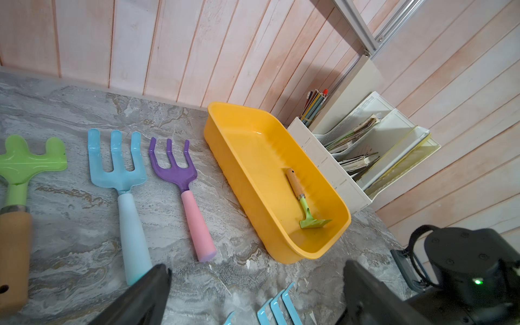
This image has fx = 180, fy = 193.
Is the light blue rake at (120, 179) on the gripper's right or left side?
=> For the light blue rake at (120, 179), it's left.
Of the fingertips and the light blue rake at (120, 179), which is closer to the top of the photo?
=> The light blue rake at (120, 179) is nearer the top of the photo than the fingertips.
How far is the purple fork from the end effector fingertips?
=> approx 25.3 centimetres
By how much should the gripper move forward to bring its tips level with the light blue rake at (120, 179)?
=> I'd say 15.7 centimetres.
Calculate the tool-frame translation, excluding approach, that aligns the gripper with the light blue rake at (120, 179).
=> It's 18.9 centimetres to the left and 4.3 centimetres down.
